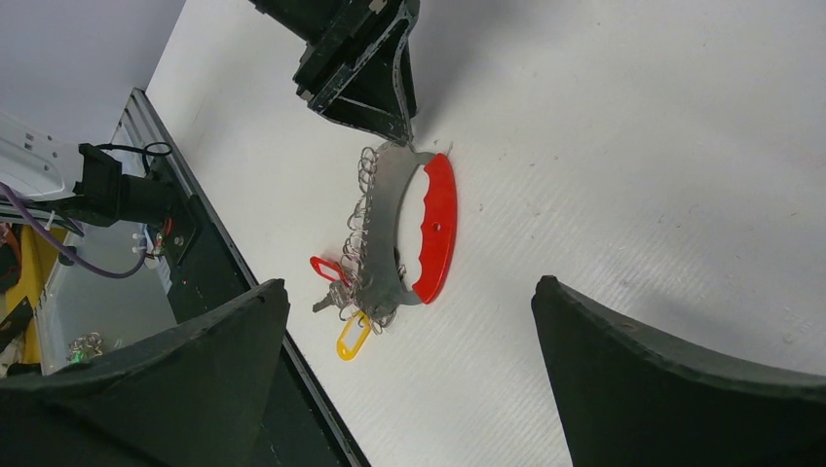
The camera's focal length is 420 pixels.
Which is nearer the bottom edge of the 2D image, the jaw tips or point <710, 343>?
Point <710, 343> is nearer the bottom of the 2D image than the jaw tips.

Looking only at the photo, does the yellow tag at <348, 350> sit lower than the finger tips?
Yes.

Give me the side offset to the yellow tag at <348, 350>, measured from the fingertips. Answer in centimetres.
I'd say 5.5 cm left.

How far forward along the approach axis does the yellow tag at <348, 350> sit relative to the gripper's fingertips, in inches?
I'd say 2.9 in.

